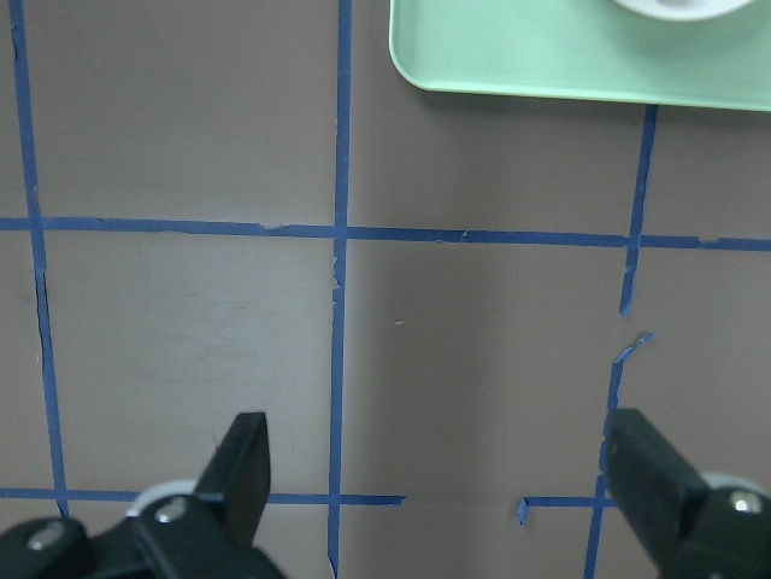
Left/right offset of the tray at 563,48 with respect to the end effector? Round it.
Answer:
Right 11 cm.
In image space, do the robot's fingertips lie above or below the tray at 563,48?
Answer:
Below.
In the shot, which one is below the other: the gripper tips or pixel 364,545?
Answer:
Pixel 364,545.
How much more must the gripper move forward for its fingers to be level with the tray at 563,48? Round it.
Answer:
31 cm.
